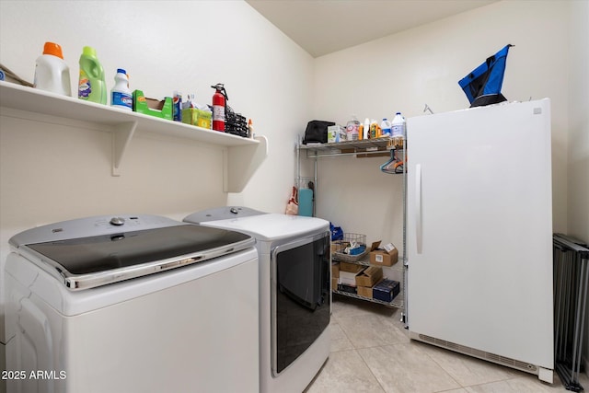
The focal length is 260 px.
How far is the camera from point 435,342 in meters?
1.89

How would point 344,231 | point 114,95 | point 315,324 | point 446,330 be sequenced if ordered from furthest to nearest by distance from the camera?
point 344,231, point 446,330, point 315,324, point 114,95

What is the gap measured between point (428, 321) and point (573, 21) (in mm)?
2391

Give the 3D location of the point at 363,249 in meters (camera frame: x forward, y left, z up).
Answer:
(2.57, -0.67, -0.52)

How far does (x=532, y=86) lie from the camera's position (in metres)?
2.11

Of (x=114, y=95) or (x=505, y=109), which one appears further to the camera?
(x=505, y=109)

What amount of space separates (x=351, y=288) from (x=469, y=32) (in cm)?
255

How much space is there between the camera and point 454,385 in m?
1.55

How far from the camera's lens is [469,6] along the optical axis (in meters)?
2.28

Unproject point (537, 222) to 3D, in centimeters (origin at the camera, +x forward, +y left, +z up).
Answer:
(156, -144, -15)

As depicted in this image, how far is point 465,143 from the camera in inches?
69.2

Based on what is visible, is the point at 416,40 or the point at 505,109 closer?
the point at 505,109

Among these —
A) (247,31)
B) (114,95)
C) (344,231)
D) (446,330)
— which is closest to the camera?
(114,95)

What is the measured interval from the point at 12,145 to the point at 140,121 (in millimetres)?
457

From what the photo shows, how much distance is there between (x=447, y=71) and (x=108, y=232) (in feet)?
9.42

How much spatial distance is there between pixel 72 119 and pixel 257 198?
1.34 m

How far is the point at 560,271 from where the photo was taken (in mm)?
1733

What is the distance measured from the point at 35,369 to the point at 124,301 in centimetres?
33

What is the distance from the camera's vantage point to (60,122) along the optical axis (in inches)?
45.1

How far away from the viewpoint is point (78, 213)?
1.21 m

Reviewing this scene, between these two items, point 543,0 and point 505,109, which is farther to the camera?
point 543,0

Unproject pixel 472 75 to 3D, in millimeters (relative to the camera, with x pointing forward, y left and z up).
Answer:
(1965, -1327, 898)

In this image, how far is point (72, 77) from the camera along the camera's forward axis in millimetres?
1181
